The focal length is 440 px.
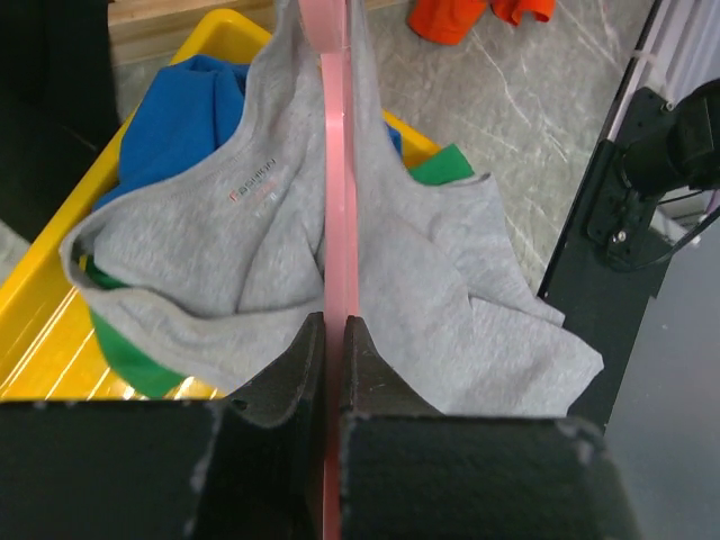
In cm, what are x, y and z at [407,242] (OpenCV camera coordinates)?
(3.7, -2.3, 32.7)

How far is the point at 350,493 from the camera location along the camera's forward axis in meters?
0.030

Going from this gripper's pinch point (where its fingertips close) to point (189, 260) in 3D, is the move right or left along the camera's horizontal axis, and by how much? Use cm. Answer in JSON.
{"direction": "left", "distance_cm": 10.1}

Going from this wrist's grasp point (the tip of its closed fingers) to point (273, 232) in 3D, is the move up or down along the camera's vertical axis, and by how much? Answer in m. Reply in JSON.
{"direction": "up", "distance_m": 0.045}

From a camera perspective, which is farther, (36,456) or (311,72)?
(311,72)

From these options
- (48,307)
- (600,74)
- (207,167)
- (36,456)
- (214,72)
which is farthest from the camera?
(600,74)

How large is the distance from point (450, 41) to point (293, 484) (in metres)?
0.470

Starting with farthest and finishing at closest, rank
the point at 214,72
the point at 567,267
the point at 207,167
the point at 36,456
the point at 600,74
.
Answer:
the point at 600,74
the point at 567,267
the point at 214,72
the point at 207,167
the point at 36,456

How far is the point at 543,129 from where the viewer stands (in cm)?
46.2

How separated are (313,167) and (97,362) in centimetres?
22.1

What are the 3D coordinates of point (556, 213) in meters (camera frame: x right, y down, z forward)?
(0.205, -0.062, 0.454)

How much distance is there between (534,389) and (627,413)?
0.520ft

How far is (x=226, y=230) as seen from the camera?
278mm

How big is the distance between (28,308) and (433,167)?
0.993 feet

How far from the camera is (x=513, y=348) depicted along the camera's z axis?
36.6cm

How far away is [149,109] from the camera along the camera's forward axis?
0.942ft

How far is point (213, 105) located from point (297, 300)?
0.140 meters

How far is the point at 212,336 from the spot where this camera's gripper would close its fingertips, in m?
0.165

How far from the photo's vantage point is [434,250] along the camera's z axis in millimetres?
336

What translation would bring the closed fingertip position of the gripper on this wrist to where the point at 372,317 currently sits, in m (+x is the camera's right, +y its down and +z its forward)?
(0.016, 0.014, 0.165)

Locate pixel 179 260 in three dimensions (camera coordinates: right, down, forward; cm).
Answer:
(-11.2, -0.8, 27.4)

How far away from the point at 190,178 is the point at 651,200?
0.464m

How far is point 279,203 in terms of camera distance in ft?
0.950

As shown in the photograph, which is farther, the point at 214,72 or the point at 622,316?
the point at 622,316

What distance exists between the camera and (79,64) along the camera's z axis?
0.316 metres

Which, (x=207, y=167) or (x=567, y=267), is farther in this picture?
(x=567, y=267)

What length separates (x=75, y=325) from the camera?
33.1cm
